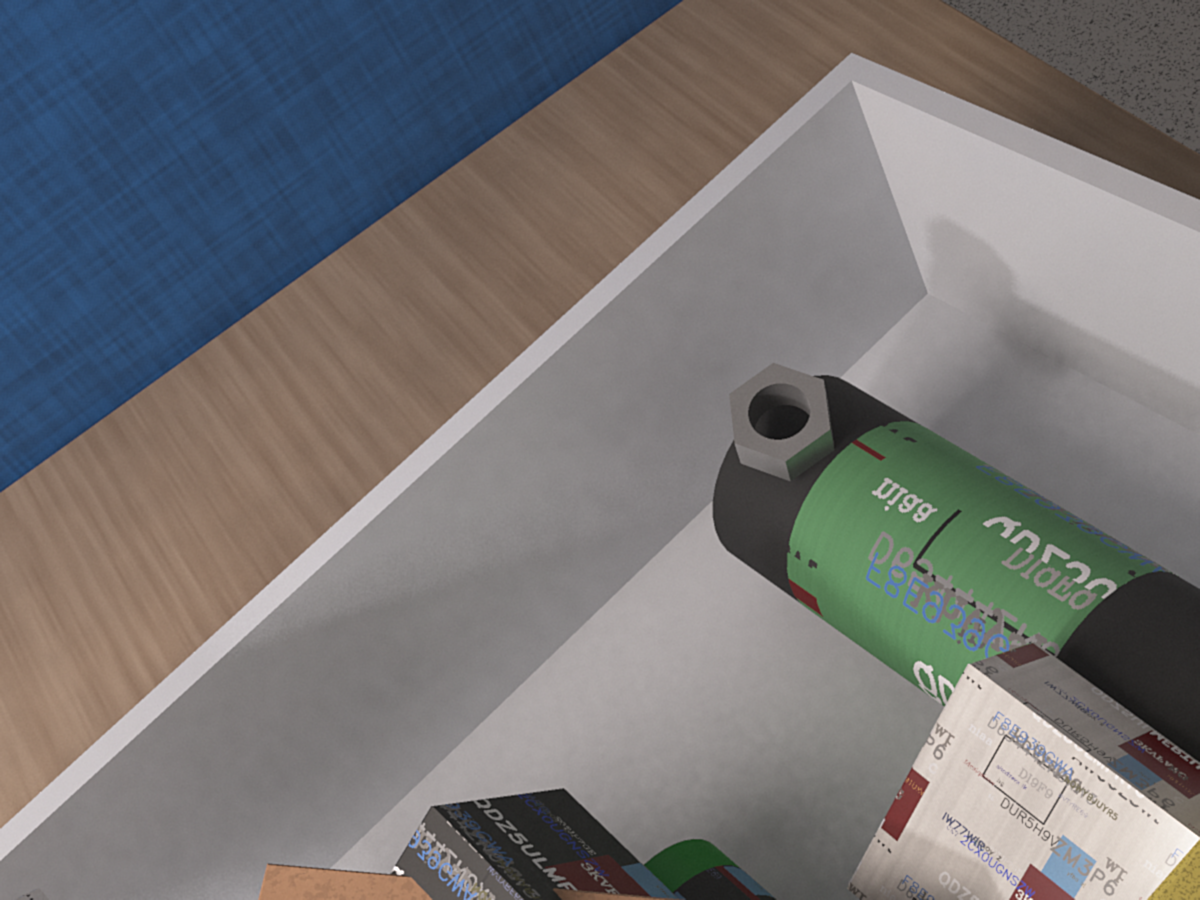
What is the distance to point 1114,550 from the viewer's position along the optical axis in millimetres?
608

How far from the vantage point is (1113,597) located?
587 mm

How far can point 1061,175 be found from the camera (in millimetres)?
648

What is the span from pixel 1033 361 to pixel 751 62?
0.837ft

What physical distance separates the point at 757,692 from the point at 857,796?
60 millimetres

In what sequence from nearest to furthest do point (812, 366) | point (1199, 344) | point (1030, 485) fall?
point (1199, 344)
point (1030, 485)
point (812, 366)

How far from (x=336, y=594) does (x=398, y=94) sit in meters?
0.353

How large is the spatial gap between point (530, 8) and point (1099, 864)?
565 millimetres

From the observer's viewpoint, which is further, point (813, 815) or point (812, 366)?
point (812, 366)

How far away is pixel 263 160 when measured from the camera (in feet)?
3.034

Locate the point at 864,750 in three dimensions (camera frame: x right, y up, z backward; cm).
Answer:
(9.1, -10.4, -67.4)

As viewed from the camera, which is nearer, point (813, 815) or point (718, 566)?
point (813, 815)

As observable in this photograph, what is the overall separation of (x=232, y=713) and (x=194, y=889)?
72 mm

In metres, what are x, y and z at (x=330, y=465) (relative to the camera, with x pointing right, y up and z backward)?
(-0.120, -0.007, -0.868)

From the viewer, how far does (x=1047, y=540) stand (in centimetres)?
61.1

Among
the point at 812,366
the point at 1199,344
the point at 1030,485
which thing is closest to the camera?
the point at 1199,344

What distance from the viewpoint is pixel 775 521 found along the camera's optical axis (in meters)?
0.669

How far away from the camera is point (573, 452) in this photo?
0.709 meters

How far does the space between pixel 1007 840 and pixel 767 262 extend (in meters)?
0.263

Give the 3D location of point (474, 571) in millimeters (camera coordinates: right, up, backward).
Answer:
(-45, -44, -704)

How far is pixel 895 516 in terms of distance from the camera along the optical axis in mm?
636

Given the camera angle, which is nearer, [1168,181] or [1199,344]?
[1199,344]

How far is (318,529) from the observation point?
845mm
